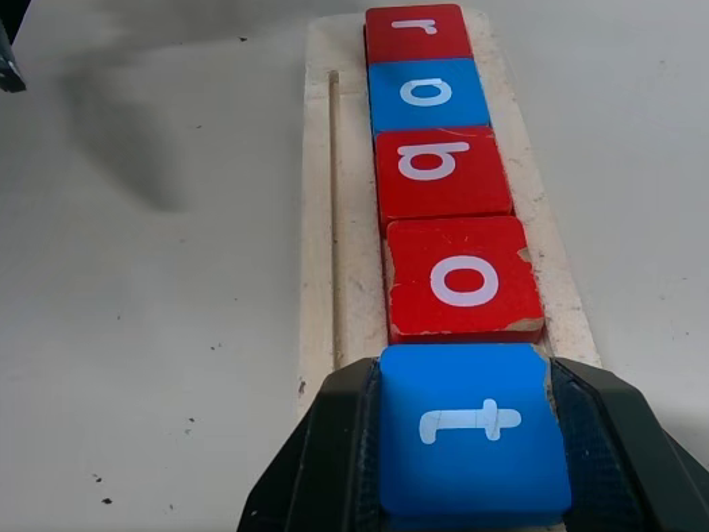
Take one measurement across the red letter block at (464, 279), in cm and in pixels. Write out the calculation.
Physical span ≈ 3.0 cm
Edge pixels: (388, 282), (532, 278)
Apparent span = √((532 - 388)² + (282 - 278)²) = 144 px
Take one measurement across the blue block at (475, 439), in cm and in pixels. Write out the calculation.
Physical span ≈ 3.0 cm
Edge pixels: (475, 344), (475, 527)
Apparent span = 527 - 344 = 183 px
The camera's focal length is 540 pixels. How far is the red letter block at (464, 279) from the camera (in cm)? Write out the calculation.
Distance from the camera = focal length × physical span / apparent span = 540 × 3.0 / 144 = 11.2 cm
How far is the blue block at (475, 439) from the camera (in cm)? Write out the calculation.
Distance from the camera = focal length × physical span / apparent span = 540 × 3.0 / 183 = 8.9 cm
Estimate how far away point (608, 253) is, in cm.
12.7
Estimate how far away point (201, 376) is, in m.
0.11
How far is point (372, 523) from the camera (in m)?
0.07
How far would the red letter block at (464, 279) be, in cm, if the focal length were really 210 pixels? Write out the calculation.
Distance from the camera = focal length × physical span / apparent span = 210 × 3.0 / 144 = 4.4 cm
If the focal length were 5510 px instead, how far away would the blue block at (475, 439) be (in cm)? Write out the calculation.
Distance from the camera = focal length × physical span / apparent span = 5510 × 3.0 / 183 = 90.3 cm
